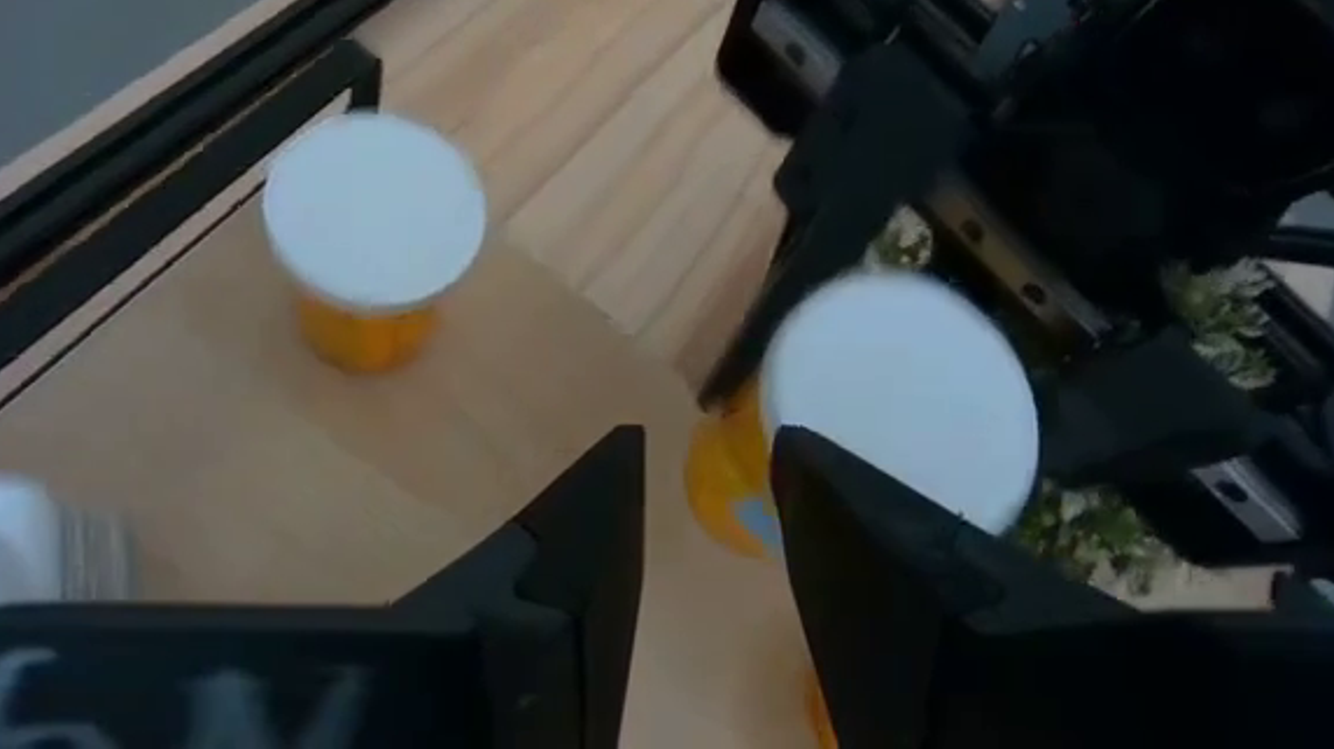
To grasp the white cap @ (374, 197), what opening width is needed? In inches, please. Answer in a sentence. A gripper closing on the white cap @ (374, 197) needs an opening of about 1.8 in.
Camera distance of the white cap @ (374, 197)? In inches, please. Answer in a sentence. Seen from the camera, the white cap @ (374, 197) lies at a depth of 6.3 in.
